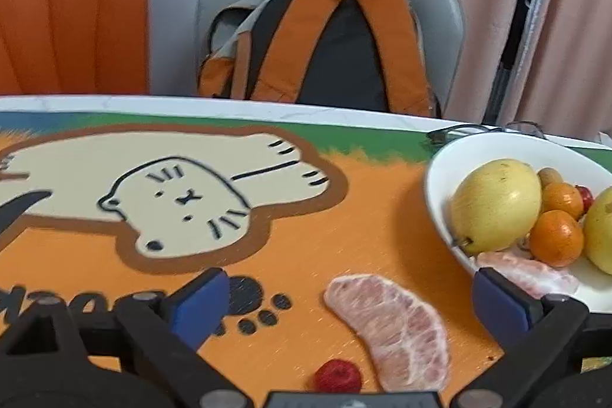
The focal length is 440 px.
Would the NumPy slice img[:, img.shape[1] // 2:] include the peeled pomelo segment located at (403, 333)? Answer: yes
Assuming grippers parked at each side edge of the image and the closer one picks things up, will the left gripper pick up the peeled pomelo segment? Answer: no
